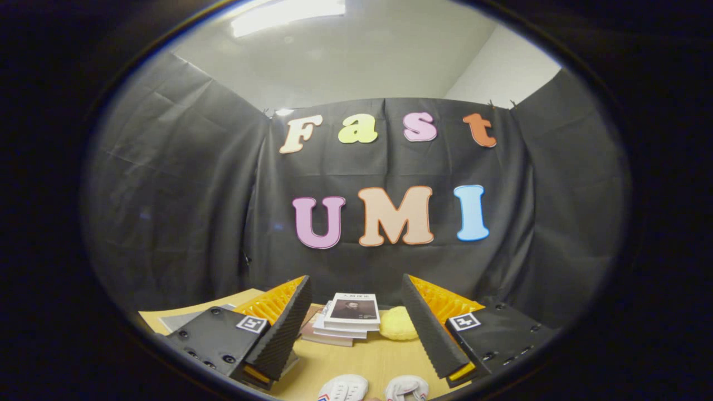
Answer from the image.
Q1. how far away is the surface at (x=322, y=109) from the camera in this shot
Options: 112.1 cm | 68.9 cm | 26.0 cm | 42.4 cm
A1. 112.1 cm

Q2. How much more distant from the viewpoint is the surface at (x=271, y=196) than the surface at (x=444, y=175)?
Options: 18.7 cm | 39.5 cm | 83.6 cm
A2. 18.7 cm

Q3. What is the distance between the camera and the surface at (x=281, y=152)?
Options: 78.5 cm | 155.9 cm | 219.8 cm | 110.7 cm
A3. 110.7 cm

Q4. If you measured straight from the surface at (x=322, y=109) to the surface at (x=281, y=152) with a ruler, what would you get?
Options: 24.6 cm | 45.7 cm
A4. 45.7 cm

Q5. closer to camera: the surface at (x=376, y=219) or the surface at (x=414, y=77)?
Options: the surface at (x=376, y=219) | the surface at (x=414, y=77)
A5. the surface at (x=376, y=219)

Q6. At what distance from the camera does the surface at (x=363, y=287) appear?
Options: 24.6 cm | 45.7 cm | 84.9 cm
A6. 84.9 cm

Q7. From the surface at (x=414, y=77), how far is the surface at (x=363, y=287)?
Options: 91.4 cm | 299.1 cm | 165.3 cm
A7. 299.1 cm

